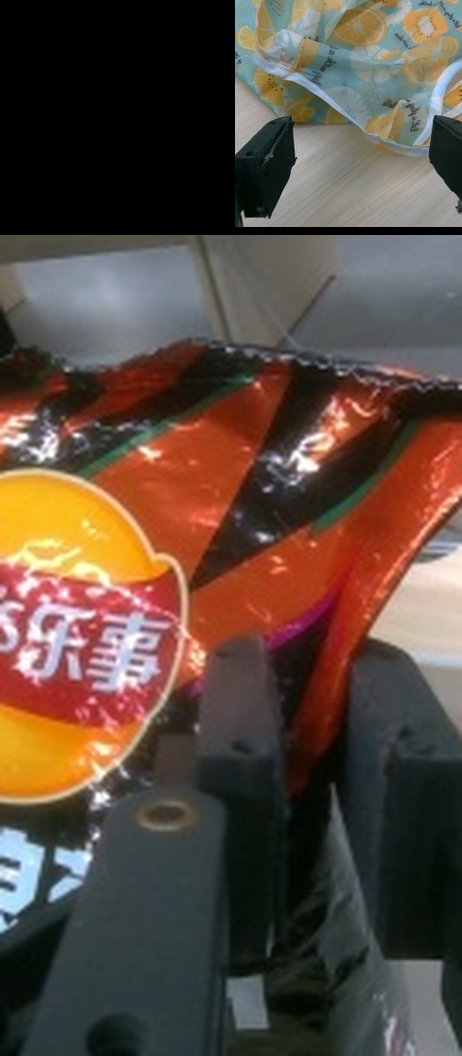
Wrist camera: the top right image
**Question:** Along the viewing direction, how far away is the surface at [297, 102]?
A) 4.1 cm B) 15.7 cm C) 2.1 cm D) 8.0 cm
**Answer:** B)

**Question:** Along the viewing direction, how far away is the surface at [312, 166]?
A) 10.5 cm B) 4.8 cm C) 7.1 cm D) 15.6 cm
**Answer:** D)

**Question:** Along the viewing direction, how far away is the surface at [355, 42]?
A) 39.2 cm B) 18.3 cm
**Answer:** B)

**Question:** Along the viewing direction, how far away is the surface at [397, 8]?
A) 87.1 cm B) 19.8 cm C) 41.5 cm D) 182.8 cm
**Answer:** B)

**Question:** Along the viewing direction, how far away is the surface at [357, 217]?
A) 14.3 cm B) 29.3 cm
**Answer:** A)

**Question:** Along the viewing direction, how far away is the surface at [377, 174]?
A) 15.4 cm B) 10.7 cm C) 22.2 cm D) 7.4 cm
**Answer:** A)

